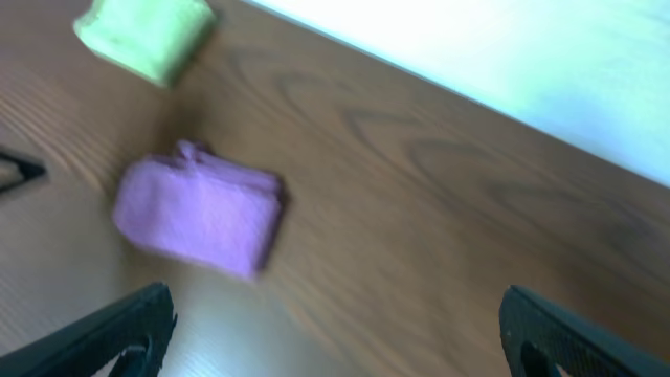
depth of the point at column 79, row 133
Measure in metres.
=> 0.449 metres
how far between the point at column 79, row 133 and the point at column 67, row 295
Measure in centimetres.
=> 21.1 centimetres
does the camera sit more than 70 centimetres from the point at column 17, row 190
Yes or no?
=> no
